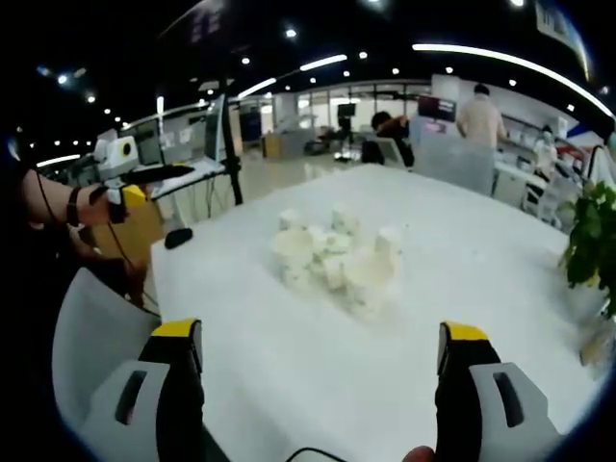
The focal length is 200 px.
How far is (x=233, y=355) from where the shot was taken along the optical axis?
0.231 m

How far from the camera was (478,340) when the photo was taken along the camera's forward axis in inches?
2.62

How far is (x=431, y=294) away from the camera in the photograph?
312 mm

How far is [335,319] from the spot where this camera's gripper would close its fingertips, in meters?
0.178

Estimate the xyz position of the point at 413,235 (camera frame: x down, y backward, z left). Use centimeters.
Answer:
(0.3, -47.8, -24.0)

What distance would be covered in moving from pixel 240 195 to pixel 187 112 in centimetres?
578.9

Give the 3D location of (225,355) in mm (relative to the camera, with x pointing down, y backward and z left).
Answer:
(172, -230, 131)

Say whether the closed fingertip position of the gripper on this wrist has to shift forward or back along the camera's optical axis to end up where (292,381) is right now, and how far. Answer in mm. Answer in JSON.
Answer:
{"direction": "forward", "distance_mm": 76}

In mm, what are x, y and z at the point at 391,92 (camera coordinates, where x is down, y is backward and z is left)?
(-4000, -4505, -2064)

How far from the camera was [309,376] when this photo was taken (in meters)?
0.210

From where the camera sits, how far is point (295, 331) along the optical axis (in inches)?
10.70

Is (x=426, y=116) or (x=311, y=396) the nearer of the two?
(x=311, y=396)

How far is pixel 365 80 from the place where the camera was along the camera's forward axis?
4.588 metres

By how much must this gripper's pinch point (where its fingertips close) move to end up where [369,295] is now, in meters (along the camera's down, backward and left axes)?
(0.025, -0.124, -0.055)

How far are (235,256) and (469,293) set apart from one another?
49.5 centimetres

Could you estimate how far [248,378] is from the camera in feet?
0.666

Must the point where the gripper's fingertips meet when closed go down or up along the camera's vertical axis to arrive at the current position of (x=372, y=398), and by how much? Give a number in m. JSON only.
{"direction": "down", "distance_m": 0.140}

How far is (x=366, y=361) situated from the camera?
22.4cm

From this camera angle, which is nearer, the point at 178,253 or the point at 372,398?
the point at 372,398

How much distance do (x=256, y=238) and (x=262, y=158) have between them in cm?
555.4

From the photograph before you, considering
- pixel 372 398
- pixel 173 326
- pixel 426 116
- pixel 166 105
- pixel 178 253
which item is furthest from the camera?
pixel 166 105

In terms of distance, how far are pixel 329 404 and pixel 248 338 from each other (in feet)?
0.489

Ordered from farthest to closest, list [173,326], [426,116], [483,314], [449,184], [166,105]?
[166,105], [426,116], [449,184], [483,314], [173,326]

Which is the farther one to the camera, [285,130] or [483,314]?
[285,130]

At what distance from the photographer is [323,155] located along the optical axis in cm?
544.1

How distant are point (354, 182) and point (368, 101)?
5656mm

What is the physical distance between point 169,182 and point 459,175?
1273mm
